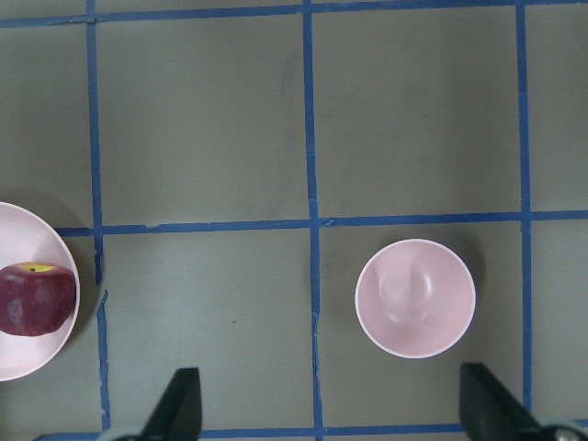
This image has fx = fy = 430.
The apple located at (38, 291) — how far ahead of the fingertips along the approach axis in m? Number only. 0.243
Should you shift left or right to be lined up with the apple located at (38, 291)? left
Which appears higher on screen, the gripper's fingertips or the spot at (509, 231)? the spot at (509, 231)
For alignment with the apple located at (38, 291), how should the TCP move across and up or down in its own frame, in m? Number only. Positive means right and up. (-0.261, -0.035)
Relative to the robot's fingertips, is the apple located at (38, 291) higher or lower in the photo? higher
